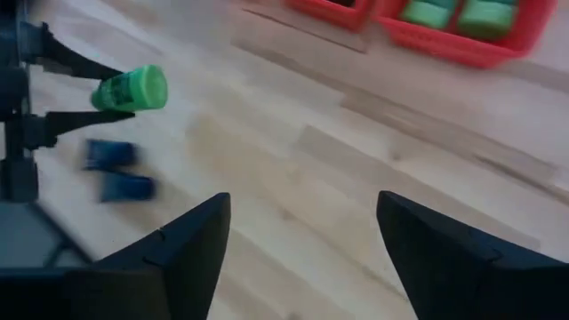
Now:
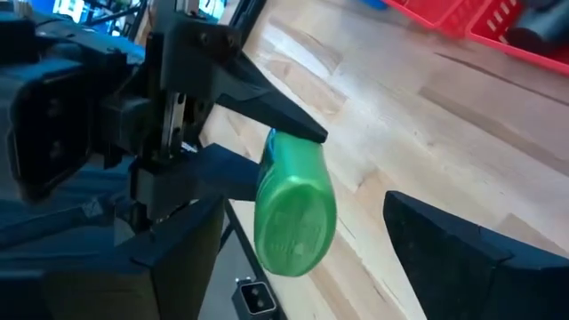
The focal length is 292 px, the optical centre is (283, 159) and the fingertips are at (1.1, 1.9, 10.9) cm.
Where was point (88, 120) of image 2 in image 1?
out of view
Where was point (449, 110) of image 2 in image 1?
[257, 54]
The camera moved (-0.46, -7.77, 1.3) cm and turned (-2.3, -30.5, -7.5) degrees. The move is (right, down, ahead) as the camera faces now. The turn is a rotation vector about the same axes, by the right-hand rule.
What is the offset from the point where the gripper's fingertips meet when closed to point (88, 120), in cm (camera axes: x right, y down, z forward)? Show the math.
Same point in image 1: out of view, so can't triangulate
Depth by eye ≈ 12.5 cm
Right of the camera ≈ -8.5 cm
Down from the camera ≈ -1.7 cm
Offset = (right, down, depth) - fingertips = (-8.5, -1.7, 12.5) - (1.1, 1.9, 10.9) = (-9.6, -3.6, 1.6) cm
Between the fingers? no
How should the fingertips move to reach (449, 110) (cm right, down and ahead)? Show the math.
Same point in image 1: (257, 54)
Lens distortion: small
Corrected for the turn = (257, 54) rotated by (2.3, 30.5, 7.5) degrees = (440, 35)
Parallax in y = 35 - 110 = -75 px
Pixels from centre = 35 - 159 = -124 px
Depth = (focal length * move down - pixels from centre * move ahead) / parallax = (292 * (-7.77) - (-124) * 1.3) / (-75) = (-2268.84 - (-161.2)) / (-75) = -2107.64 / (-75) = 28.1 cm
Right of the camera ≈ 16.2 cm
Down from the camera ≈ -4.8 cm
Offset = (right, down, depth) - fingertips = (16.2, -4.8, 28.1) - (1.1, 1.9, 10.9) = (15.1, -6.7, 17.2) cm
Between the fingers? no
